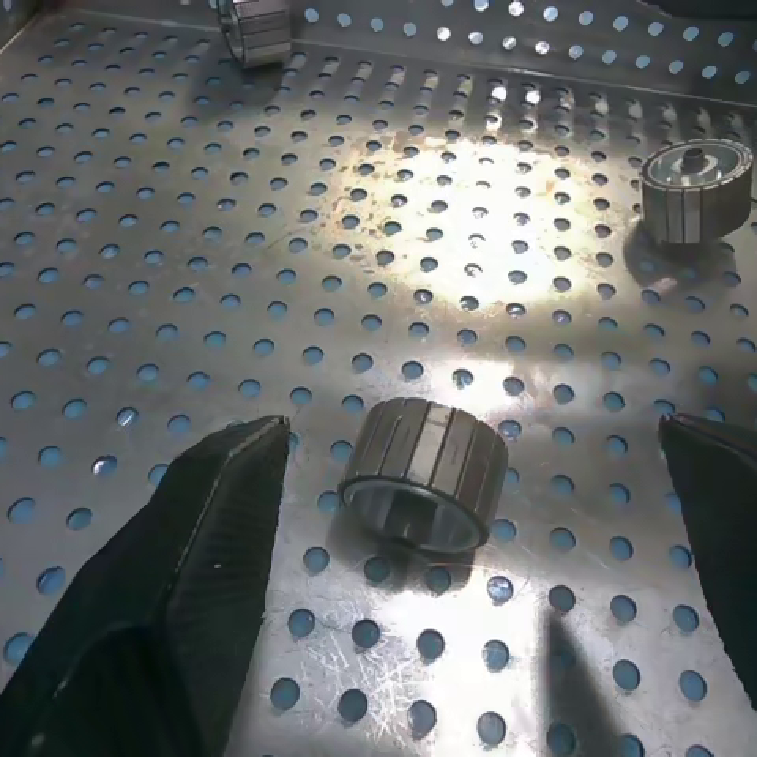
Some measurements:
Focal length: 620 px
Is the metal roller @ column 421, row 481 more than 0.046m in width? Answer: no
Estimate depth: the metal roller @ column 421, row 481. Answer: About 126mm.
